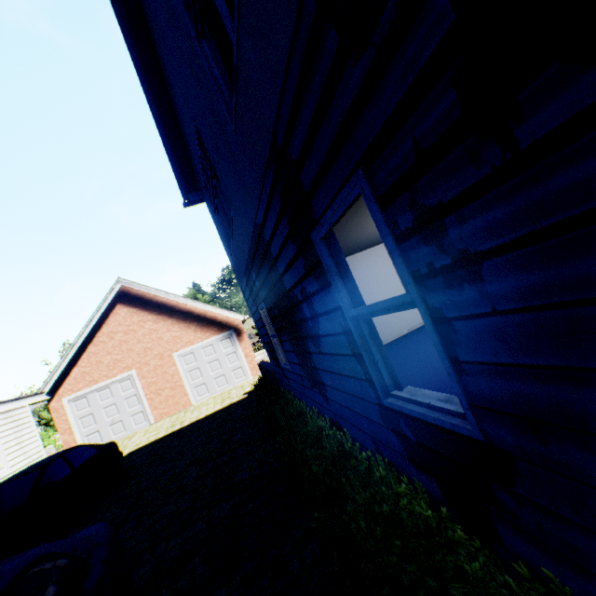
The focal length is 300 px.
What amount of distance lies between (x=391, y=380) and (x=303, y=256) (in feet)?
4.74

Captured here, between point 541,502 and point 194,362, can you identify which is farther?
point 194,362

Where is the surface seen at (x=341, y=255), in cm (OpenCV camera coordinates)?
(39, -38, 265)

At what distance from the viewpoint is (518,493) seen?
57.8 inches

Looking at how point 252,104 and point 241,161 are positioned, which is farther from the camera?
point 241,161

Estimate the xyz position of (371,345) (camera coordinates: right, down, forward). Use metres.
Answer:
(0.61, 0.40, 2.48)

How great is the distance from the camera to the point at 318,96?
1767mm

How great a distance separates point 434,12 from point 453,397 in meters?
2.06

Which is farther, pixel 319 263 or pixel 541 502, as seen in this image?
pixel 319 263

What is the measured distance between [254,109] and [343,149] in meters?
1.52

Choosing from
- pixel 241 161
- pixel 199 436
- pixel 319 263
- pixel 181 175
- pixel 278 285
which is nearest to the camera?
pixel 319 263

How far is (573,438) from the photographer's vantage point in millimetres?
1100

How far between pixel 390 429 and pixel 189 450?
8.58 m

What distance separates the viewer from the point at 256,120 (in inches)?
112

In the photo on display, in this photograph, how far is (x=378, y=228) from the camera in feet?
5.57

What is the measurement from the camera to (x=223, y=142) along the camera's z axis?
4.41 m

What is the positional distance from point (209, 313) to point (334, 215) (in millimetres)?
16062

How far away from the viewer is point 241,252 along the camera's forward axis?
664 cm

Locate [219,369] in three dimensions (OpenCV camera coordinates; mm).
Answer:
(-4452, 4030, 16859)

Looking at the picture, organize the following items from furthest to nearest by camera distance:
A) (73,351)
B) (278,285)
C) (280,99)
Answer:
1. (73,351)
2. (278,285)
3. (280,99)

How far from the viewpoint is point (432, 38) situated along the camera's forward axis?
1.03m

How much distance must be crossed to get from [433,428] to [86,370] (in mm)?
18093

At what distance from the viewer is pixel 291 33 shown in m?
1.78
